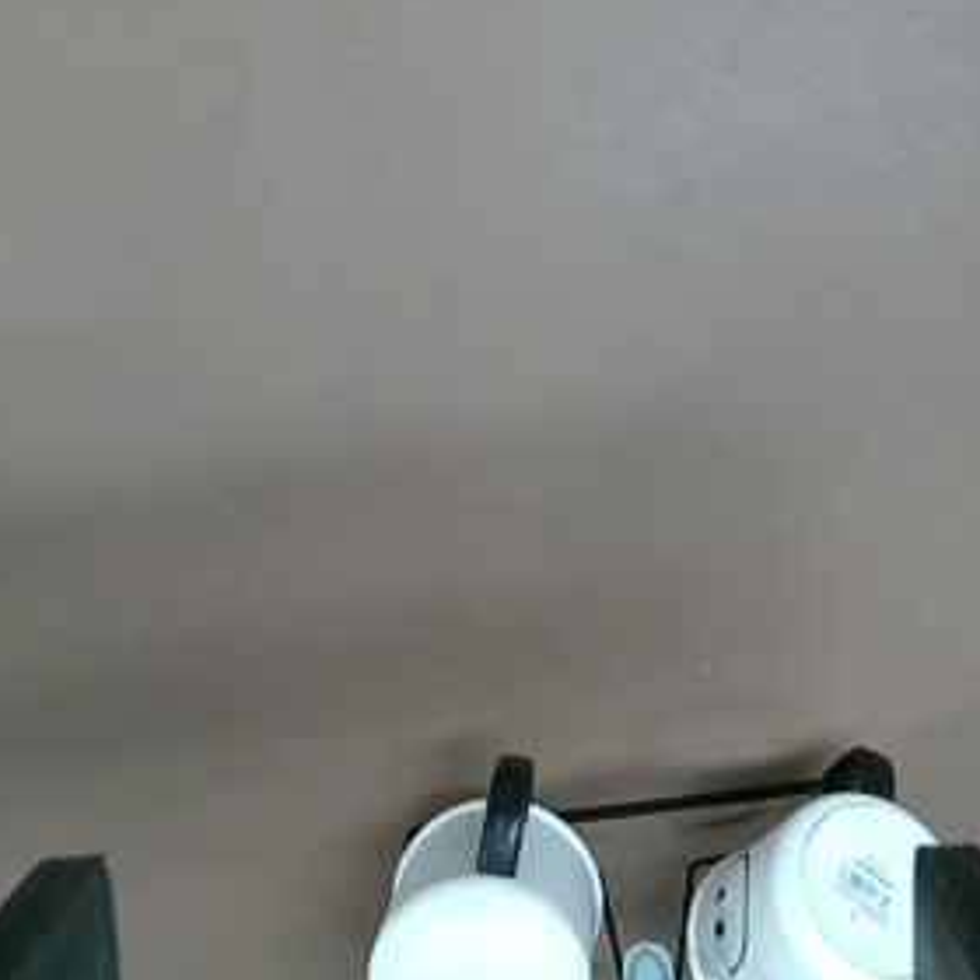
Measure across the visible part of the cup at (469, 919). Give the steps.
Actual size ≈ 8.1 cm
Endpoints: (392, 896), (590, 956)
Size in the image = √((590 − 392)² + (956 − 896)²) = 207 px
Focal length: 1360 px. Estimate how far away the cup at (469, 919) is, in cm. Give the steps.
Distance = focal length × actual size / size in the image = 1360 × 8.1 / 207 = 53.2 cm
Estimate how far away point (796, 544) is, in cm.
65.0
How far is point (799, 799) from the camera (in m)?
0.666
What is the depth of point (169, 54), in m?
0.620
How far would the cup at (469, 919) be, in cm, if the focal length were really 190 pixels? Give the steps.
Distance = focal length × actual size / size in the image = 190 × 8.1 / 207 = 7.4 cm
